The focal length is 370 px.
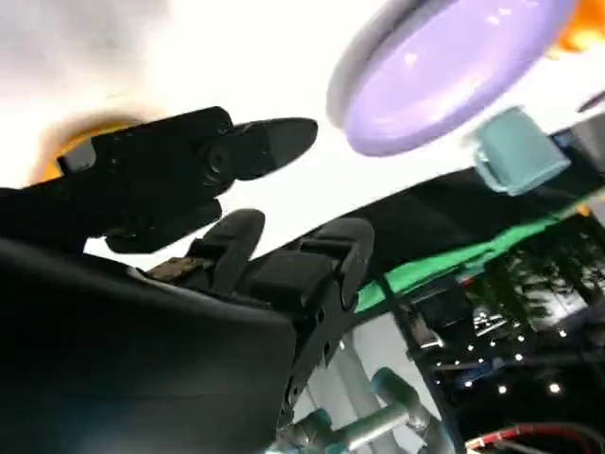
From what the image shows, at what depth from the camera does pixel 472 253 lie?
1.030 meters

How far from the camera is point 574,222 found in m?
4.011

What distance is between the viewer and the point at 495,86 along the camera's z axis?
36.3 centimetres

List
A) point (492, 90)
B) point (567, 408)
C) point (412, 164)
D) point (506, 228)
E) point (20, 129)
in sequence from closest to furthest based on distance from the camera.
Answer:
point (20, 129) → point (492, 90) → point (412, 164) → point (506, 228) → point (567, 408)

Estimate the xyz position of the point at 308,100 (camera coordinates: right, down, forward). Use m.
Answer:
(0.005, -0.104, 0.296)

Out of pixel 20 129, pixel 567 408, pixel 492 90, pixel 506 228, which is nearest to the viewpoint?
pixel 20 129

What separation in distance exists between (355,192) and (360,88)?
283mm

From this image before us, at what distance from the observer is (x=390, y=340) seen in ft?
5.855

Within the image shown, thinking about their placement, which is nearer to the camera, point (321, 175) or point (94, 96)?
point (94, 96)

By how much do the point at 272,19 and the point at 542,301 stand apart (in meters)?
5.025

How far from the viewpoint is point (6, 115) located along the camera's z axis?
0.196 m

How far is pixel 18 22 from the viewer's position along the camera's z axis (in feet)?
0.521

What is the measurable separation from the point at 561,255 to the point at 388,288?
4213mm

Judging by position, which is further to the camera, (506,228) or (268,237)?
(506,228)

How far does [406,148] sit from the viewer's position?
37.8 centimetres

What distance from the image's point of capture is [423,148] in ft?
1.594

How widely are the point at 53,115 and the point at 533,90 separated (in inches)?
20.30

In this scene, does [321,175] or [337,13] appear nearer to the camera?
[337,13]

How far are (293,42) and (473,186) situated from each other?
2.926 feet

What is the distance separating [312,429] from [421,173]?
98.0 cm

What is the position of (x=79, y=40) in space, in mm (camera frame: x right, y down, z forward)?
(-107, -92, 176)

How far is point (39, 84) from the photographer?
0.616 ft

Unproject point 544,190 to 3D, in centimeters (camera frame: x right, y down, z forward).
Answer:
(67.6, -11.2, 102.6)
